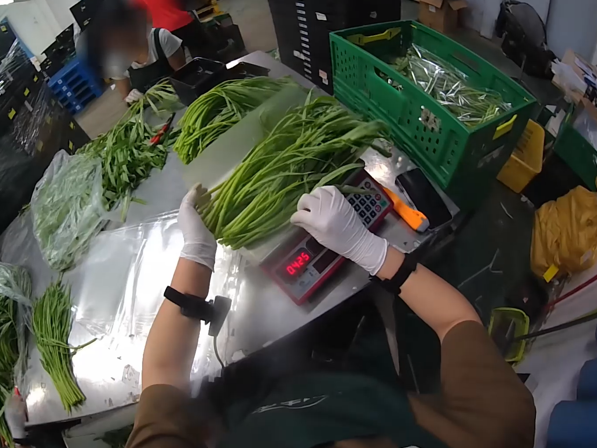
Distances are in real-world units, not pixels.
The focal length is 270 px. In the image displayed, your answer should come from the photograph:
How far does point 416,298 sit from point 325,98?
493 mm

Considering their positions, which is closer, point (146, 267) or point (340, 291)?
point (340, 291)

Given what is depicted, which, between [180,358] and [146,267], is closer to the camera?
[180,358]

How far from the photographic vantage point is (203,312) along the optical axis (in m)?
0.40

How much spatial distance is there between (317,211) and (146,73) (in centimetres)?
125.3

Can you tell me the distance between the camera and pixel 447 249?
4.251ft

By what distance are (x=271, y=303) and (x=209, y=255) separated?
0.19m

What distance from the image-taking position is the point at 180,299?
1.269ft

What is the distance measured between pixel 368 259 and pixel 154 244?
1.747 feet

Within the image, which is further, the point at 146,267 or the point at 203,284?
the point at 146,267

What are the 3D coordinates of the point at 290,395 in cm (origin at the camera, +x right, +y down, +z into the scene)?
(-0.9, 33.4, 44.9)

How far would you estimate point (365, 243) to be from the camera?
42.3 cm

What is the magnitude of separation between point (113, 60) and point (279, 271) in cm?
155.5

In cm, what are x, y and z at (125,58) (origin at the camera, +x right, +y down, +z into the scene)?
(-92.2, -88.7, 103.0)

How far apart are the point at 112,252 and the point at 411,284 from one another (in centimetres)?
78.2

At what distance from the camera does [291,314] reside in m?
0.53

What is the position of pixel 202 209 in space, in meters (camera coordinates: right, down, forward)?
(-0.187, -0.028, 0.505)

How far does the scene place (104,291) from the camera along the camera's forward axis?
59.7cm

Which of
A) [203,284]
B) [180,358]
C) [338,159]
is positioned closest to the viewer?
[180,358]

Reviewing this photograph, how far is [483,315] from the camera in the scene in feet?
3.78

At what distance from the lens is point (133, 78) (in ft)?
3.46

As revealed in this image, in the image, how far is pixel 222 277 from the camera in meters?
0.58

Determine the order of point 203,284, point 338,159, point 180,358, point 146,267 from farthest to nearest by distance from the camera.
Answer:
point 146,267 → point 338,159 → point 203,284 → point 180,358
